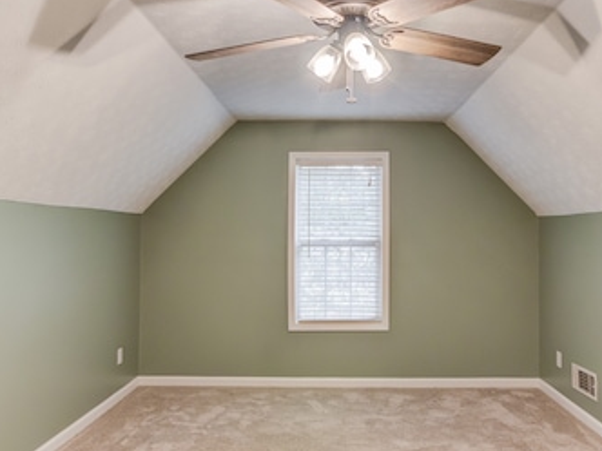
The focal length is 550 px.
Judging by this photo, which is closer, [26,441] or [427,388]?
[26,441]

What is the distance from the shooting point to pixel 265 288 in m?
4.98

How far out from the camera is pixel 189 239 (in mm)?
5033

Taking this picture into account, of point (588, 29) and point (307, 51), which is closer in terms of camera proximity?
point (588, 29)

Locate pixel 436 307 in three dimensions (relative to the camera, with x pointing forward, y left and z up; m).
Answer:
(4.85, -1.23, -0.74)

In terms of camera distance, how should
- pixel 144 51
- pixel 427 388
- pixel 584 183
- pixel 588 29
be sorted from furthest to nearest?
pixel 427 388
pixel 584 183
pixel 144 51
pixel 588 29

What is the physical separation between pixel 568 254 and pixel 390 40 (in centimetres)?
291

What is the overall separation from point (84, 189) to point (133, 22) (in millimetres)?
1492

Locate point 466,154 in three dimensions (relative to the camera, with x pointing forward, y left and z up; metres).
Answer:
(4.86, -1.51, 0.64)

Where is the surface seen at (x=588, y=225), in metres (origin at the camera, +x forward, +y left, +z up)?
(3.88, -2.12, 0.00)

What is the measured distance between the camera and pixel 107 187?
4.00 metres

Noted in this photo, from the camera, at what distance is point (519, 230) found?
483 centimetres

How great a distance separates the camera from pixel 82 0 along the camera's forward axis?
7.34ft

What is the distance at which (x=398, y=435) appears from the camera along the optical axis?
369cm

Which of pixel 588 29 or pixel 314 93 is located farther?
pixel 314 93

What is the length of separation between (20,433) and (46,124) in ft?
5.76

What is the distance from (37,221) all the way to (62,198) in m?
0.25

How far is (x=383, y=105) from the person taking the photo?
4.30 m

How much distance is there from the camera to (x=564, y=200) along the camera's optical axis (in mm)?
4053

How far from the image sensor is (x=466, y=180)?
487 centimetres

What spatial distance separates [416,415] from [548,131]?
2271 millimetres

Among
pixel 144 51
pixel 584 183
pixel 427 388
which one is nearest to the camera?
pixel 144 51

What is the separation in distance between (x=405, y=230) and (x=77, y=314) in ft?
8.99
